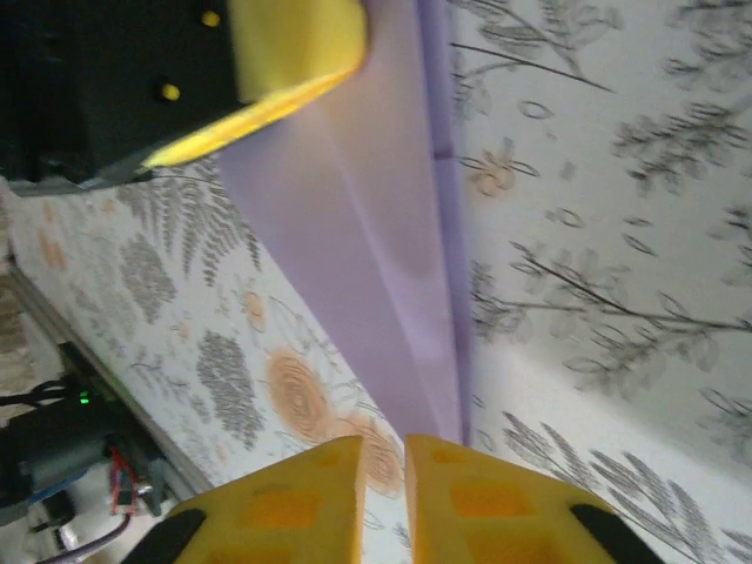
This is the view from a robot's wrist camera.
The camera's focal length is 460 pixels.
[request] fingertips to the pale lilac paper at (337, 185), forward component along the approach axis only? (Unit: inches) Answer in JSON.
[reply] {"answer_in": 2.7}
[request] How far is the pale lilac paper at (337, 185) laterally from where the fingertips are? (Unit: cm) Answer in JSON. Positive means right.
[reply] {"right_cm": -1.3}
